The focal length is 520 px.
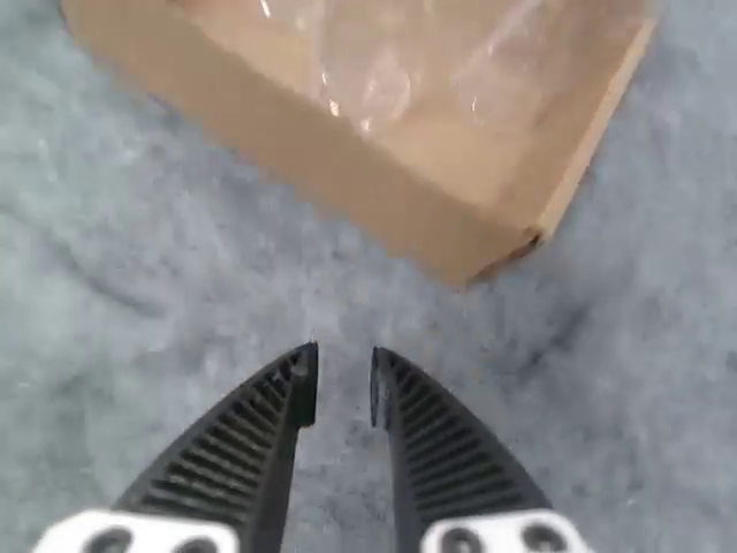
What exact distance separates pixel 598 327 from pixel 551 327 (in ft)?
0.07

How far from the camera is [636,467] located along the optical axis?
7.15 inches

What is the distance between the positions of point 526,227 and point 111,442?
12.9cm

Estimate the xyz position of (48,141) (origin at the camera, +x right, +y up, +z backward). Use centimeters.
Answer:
(-10.7, 4.4, -16.8)

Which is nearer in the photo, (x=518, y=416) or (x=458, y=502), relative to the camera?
(x=458, y=502)

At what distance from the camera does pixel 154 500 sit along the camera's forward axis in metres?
0.08

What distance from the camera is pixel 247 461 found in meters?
0.09

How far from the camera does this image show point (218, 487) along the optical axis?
0.275 ft

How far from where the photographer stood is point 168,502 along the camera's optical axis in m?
0.08

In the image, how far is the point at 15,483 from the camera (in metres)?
0.14

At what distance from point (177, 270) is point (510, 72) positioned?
16.3 cm

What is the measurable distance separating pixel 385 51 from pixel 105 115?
0.11m

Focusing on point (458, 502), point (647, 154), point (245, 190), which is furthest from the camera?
point (647, 154)

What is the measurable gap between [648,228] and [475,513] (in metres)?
0.18

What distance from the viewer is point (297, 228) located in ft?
0.58

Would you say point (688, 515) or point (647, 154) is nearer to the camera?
point (688, 515)

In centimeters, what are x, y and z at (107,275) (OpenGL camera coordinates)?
(-8.2, 0.0, -15.8)

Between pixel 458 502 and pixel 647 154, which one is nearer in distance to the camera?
pixel 458 502

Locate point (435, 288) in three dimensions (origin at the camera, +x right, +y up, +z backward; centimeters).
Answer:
(2.0, -0.4, -18.5)

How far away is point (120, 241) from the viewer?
0.16 meters

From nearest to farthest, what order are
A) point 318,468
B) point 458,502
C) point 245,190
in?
point 458,502, point 318,468, point 245,190

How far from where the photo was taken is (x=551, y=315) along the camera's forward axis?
0.635ft
